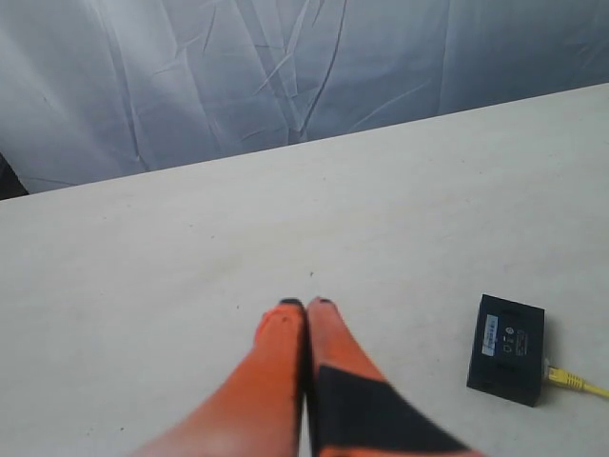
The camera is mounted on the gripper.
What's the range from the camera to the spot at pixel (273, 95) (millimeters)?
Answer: 786 millimeters.
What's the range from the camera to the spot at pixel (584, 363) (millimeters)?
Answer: 414 millimeters.
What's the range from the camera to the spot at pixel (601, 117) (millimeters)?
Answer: 676 millimeters.
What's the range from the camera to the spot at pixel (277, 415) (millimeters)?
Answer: 68 millimeters.
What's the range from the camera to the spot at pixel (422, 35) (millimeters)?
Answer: 757 millimeters.
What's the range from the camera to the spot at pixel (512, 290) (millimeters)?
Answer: 475 millimeters.
